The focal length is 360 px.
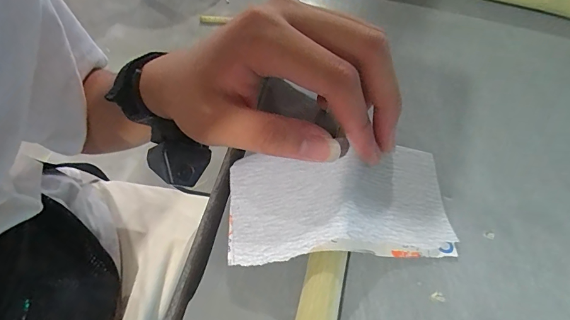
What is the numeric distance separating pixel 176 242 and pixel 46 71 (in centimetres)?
22.6

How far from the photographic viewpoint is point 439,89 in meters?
0.235

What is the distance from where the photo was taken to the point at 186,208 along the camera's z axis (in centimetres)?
45.9

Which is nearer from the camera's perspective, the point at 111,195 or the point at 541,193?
the point at 541,193

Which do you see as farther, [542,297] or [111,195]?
[111,195]

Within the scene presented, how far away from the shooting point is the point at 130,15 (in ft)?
5.168

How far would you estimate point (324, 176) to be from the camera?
0.585ft

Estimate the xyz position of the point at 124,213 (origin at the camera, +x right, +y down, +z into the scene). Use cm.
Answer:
(-19.8, 6.6, 44.2)

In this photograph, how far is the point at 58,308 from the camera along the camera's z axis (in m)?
0.305

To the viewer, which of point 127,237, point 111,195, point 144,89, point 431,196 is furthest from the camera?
point 111,195

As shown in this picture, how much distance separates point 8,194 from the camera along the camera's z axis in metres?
0.301

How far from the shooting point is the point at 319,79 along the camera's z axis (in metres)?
0.159

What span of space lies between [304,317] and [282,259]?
0.025m

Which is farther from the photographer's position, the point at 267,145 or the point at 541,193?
the point at 541,193

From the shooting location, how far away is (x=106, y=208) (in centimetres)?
43.7

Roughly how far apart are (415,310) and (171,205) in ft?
1.190

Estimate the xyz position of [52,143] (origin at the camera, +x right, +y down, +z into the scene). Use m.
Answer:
(-0.214, -0.015, 0.329)

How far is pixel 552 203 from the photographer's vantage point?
20.0cm

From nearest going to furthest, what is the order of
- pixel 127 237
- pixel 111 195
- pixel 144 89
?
pixel 144 89 < pixel 127 237 < pixel 111 195

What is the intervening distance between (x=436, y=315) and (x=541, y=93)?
0.562ft

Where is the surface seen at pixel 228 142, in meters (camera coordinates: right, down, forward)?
(-0.028, -0.009, 0.178)

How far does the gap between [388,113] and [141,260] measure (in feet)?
1.123

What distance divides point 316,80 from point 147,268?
1.092 ft
